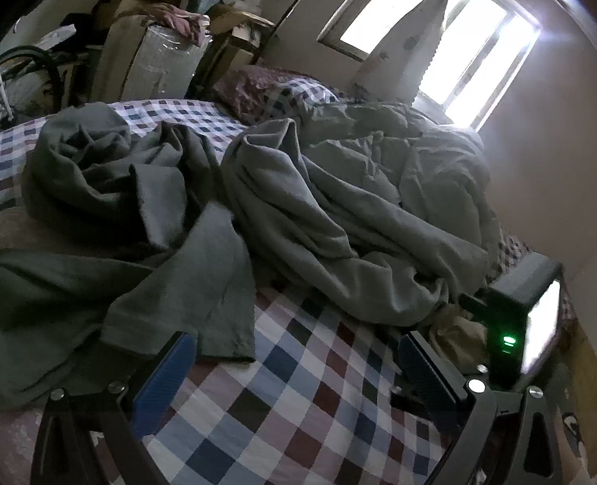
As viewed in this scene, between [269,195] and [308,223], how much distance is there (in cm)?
5.3

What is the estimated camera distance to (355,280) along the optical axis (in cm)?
27.1

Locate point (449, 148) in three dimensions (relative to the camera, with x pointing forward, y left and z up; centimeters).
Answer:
(47.4, -35.6, 23.0)

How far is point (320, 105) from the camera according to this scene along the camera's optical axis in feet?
2.171

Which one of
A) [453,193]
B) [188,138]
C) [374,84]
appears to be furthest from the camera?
[374,84]

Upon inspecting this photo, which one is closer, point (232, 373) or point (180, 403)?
point (180, 403)

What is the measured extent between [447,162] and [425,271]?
284mm

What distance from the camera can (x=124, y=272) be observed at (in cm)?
12.4

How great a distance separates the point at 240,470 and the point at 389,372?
212mm

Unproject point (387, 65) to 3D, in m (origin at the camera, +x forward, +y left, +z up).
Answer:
(0.884, -0.416, 0.844)

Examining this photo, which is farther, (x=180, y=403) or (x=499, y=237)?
(x=499, y=237)

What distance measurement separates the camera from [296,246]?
25.6 cm

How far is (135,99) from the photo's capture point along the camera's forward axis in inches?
27.76

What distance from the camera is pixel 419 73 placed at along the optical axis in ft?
2.835

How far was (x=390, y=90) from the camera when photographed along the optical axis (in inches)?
37.08

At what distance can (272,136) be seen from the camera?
0.811 ft

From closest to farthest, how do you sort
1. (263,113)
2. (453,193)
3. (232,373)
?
(232,373), (453,193), (263,113)

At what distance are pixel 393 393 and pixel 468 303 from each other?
0.134 meters

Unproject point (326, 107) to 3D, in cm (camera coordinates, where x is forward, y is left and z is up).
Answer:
(65.0, -8.3, 40.2)

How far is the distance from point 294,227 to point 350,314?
12.8cm

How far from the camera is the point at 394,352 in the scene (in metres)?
0.283

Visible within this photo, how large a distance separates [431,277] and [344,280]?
0.161 m

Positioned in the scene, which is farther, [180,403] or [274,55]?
[274,55]
